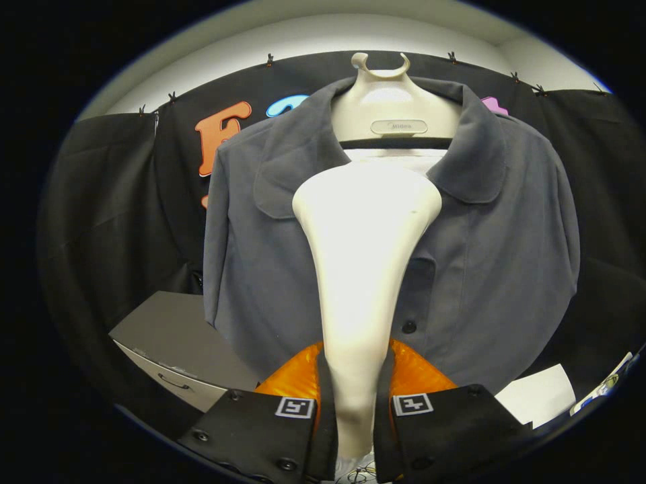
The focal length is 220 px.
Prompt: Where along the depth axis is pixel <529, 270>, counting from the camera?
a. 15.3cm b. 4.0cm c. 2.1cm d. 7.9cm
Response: a

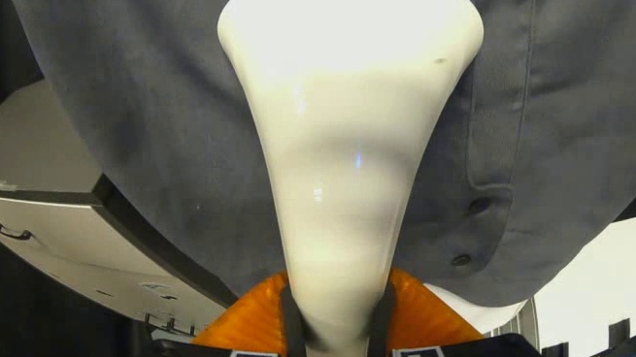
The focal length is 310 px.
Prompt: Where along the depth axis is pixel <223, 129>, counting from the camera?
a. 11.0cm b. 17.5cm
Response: b

